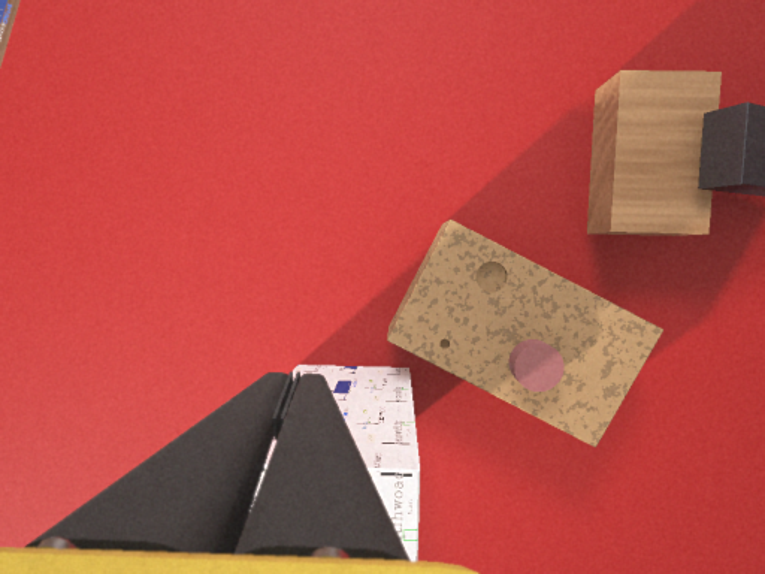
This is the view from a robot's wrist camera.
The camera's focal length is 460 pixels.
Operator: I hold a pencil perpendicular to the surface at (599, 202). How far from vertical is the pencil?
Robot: 90 deg
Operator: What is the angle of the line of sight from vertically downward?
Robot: 5 deg
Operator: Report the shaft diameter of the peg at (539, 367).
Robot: 2.6 cm
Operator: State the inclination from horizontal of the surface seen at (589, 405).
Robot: 0 deg
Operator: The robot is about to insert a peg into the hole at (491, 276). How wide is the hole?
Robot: 1.7 cm
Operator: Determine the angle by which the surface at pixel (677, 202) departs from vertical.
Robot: 90 deg
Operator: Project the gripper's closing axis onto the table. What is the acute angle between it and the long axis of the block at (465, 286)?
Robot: 26 deg
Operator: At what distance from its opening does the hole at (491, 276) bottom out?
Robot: 0.4 cm
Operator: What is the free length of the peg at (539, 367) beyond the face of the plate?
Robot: 1.3 cm
